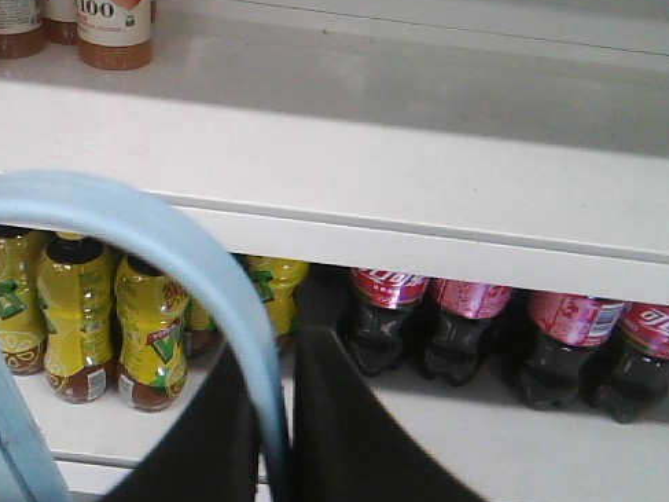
Please tell me the depth of the spot at pixel [78, 4] as seen from the camera. (Unit: centimetres) Roughly is fine. 55
I'd like the distance from the camera to the spot at pixel [403, 117]. (Unit: centimetres) Roughly is fine. 59
How far off is the spot at pixel [403, 117] from the spot at pixel [2, 427]? (Unit: centimetres) Roughly is fine. 48
